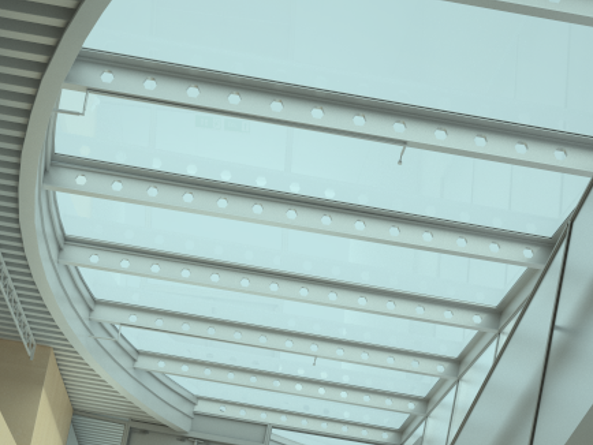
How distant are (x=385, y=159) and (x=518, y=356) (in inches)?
231

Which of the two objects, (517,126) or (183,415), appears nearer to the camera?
(517,126)

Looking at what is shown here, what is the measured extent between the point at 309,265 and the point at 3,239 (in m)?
2.94

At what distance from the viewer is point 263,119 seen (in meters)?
9.18

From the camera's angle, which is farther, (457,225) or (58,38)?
(457,225)

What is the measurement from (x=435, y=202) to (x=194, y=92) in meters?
2.32

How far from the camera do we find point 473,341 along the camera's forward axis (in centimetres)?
1341

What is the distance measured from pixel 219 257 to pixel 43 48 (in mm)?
4273

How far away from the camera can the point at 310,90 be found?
9.20 meters

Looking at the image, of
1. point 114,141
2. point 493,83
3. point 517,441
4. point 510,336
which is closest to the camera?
point 517,441

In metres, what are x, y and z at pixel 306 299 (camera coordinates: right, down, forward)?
(0.11, 0.73, 12.31)

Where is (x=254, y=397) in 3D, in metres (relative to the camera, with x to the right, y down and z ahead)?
(-0.58, 2.31, 16.68)

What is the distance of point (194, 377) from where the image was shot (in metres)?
15.4

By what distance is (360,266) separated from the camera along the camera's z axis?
11977 millimetres

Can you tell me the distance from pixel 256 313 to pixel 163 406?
10.9 ft

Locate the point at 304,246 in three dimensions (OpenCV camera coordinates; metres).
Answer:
(0.07, 0.22, 11.72)

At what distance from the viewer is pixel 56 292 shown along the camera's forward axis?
1236 cm

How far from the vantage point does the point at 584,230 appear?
3.80 meters

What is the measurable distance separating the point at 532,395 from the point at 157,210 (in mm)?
7864

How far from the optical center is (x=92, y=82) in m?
9.13

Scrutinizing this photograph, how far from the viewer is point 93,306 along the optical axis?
13.8 m

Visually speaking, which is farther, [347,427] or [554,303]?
[347,427]

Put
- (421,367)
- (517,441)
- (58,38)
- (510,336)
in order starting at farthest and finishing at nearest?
(421,367), (58,38), (510,336), (517,441)
